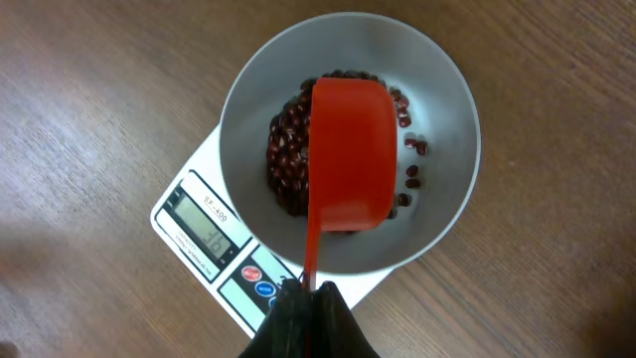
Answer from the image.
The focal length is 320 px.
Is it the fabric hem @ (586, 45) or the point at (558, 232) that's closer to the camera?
I'd need a view that shows the fabric hem, and this one doesn't.
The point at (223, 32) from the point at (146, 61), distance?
About 2.8 inches.
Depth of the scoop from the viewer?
I'd say 3.8 inches.
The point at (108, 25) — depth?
The camera is 10.7 inches from the point at (108, 25).
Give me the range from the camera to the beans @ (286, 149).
Close to 7.2 inches.
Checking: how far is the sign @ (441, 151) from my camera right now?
There isn't a sign in this view.
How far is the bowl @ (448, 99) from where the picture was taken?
It's 6.0 inches away.
